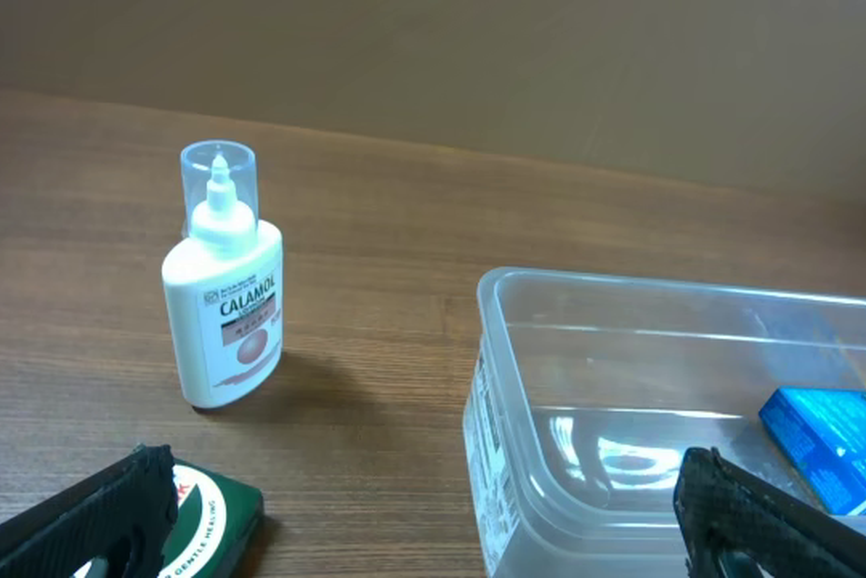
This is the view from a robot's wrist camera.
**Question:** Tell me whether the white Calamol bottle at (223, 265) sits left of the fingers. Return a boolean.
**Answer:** true

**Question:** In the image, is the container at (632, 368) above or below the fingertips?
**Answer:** above

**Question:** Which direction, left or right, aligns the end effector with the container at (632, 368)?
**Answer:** right

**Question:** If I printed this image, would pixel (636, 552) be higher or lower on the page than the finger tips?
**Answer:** lower

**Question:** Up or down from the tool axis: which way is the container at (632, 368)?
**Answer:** down

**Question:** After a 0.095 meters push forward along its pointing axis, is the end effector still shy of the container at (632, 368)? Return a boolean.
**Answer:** true

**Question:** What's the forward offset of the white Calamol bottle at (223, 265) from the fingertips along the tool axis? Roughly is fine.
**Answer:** 14 centimeters

